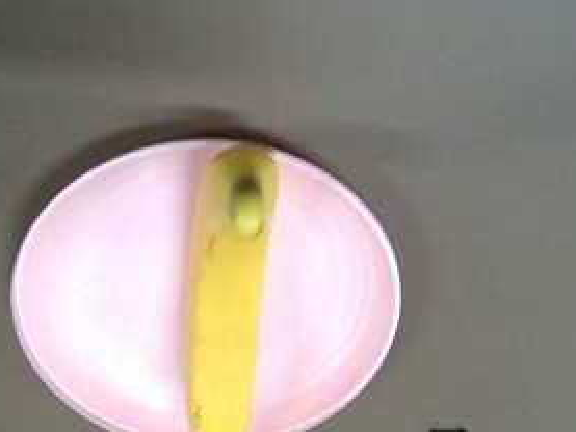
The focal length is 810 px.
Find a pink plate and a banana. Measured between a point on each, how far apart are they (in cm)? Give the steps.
Pink plate: at (102, 258), depth ~ 40.9 cm
Banana: at (236, 190), depth ~ 33.5 cm
Difference across the image ~ 7.8 cm
Depth difference = 40.9 - 33.5 = 7.4 cm
Straight-line distance = sqrt(difference across the image**2 + depth difference**2) = sqrt(7.8**2 + 7.4**2) = 10.8 cm
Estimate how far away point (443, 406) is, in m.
0.47
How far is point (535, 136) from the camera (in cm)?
38.9
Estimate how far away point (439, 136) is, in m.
0.39
